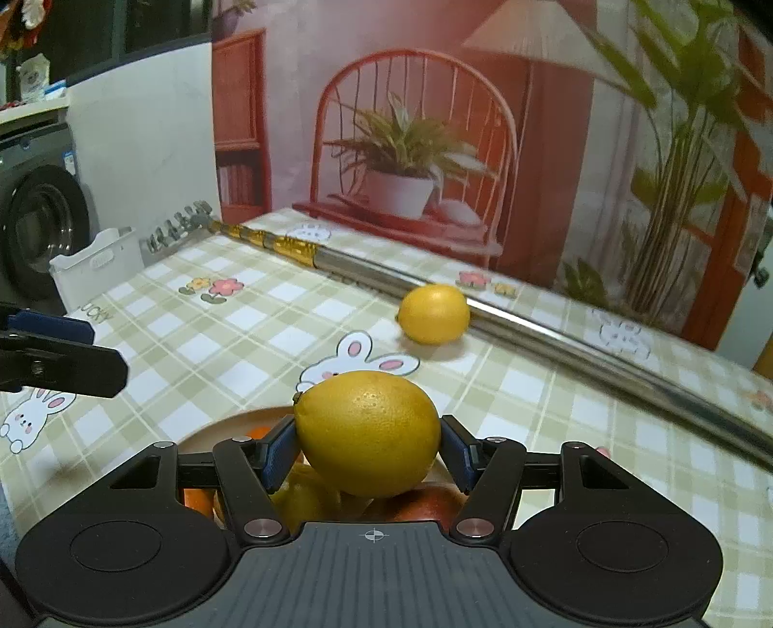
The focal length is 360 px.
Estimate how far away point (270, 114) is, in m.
0.672
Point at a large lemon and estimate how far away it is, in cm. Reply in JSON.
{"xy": [368, 428], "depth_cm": 12.1}
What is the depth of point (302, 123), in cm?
65.8
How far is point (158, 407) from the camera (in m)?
0.250
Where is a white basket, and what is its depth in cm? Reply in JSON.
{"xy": [111, 260], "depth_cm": 94.7}
